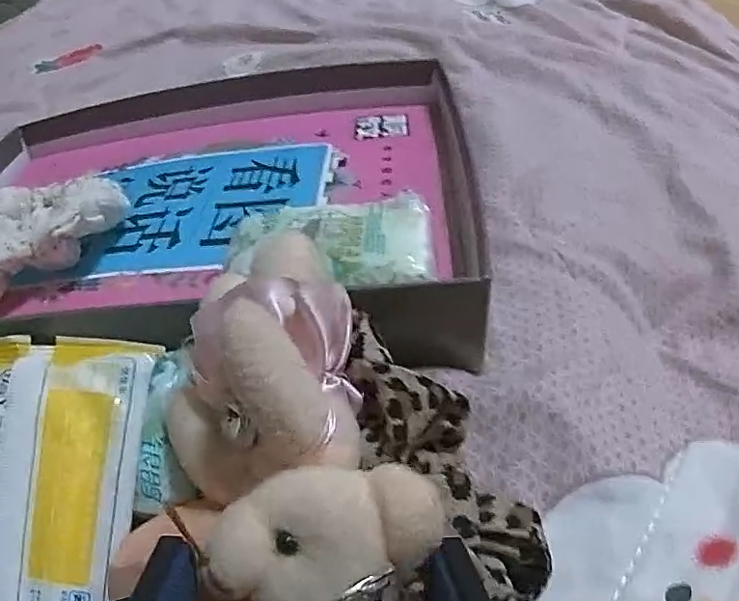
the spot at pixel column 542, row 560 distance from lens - 0.136 m
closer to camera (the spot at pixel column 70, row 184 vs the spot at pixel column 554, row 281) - the spot at pixel column 554, row 281
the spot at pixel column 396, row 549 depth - 0.108 m
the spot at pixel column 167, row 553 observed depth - 0.101 m
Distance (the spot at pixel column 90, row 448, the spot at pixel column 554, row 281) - 0.178 m
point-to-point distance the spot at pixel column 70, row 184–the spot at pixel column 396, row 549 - 0.251 m
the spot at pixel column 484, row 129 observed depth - 0.322 m
